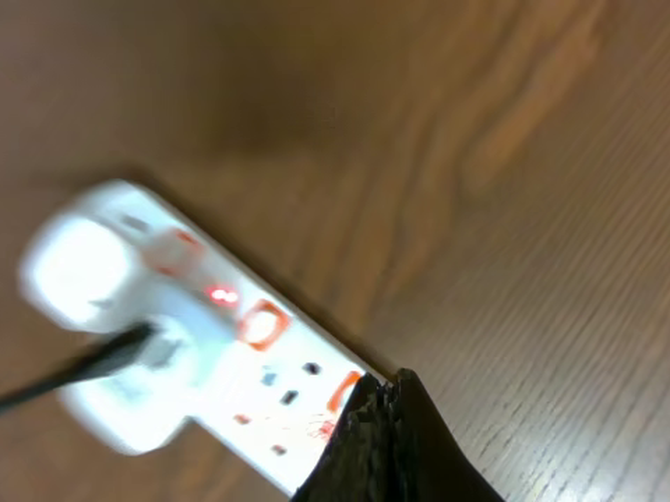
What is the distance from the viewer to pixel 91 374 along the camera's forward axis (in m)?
0.158

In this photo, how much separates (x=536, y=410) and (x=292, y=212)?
0.161m

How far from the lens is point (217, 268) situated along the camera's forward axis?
0.220 meters

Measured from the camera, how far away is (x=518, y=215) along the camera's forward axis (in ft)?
0.734

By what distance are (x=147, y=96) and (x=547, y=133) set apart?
210mm

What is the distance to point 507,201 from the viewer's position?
224 mm

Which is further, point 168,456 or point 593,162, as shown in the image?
point 168,456

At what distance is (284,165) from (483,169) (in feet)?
0.338

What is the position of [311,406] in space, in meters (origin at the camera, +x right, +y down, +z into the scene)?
(-0.010, 0.071, 0.209)

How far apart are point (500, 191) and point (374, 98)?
0.081 m

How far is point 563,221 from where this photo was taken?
0.221 meters

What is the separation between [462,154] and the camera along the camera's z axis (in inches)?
8.95

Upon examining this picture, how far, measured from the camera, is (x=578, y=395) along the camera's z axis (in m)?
0.219

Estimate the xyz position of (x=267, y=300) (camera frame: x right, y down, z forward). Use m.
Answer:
(-0.032, 0.024, 0.219)

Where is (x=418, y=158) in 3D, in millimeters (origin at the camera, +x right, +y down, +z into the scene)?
(43, -48, 230)

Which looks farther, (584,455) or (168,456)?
(168,456)

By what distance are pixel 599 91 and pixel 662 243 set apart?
8.4 centimetres

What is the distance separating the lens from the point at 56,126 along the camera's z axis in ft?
0.829

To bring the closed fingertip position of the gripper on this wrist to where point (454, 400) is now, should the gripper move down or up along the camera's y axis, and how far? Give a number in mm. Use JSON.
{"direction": "down", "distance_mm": 42}

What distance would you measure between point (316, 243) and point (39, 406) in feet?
0.565

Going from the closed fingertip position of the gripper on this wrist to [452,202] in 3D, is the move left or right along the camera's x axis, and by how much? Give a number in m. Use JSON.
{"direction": "right", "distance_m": 0.053}

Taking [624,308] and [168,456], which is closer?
[624,308]

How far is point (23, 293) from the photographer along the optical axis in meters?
0.255

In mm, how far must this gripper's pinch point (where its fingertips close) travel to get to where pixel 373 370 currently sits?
136

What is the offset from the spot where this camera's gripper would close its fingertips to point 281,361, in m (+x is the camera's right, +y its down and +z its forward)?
(-0.032, 0.017, 0.118)
